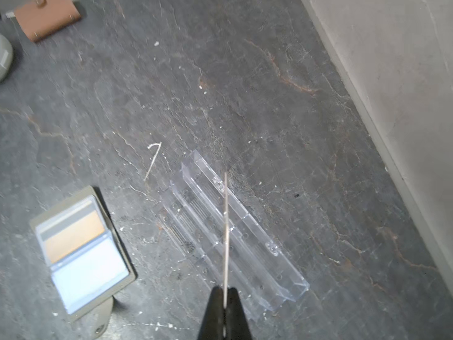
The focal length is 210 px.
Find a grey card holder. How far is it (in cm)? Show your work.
Position in the image: (92, 275)
Edges: (60, 202), (111, 312)
Size in pixels = √((111 - 60)² + (312 - 202)²) = 121 px
Physical size ≈ 17.6 cm
Depth = focal length · physical size / size in pixels = 210 · 17.6 / 121 = 30.5 cm
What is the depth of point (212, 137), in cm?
36.7
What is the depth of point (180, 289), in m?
0.310
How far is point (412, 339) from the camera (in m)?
0.306
